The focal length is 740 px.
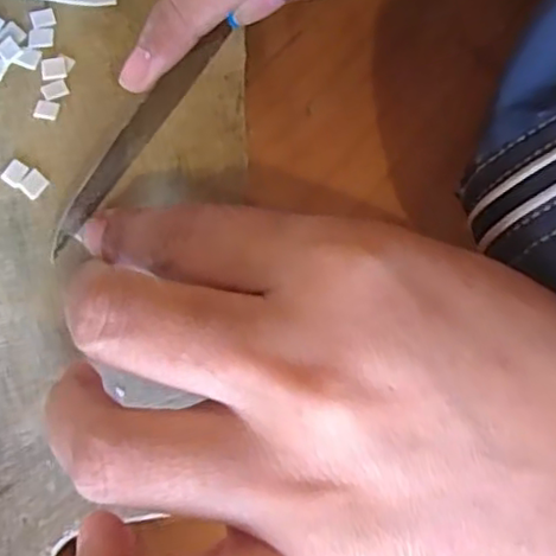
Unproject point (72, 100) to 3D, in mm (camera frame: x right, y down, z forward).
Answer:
(-62, -53, 216)

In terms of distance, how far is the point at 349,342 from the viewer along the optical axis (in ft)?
0.45

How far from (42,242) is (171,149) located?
0.04m

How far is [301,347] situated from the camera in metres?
0.14

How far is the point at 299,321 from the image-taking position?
5.55 inches

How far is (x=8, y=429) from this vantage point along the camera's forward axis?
0.19 meters

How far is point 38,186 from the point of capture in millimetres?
207

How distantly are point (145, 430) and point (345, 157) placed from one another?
4.62 inches

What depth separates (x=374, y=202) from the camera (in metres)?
0.23

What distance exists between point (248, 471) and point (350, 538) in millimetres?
22

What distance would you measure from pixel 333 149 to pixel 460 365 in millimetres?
105

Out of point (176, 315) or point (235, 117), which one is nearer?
point (176, 315)

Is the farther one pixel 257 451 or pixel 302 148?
pixel 302 148

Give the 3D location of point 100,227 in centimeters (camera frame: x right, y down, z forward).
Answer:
(-4.8, -1.4, 19.7)

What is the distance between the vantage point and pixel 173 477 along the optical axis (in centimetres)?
14.3

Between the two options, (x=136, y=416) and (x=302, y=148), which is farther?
(x=302, y=148)

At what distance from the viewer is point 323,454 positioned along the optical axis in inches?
5.56

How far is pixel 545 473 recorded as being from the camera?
151mm

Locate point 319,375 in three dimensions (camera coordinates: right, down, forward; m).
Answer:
(0.007, 0.016, 0.138)

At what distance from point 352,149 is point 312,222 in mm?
86

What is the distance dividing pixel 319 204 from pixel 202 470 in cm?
10.5
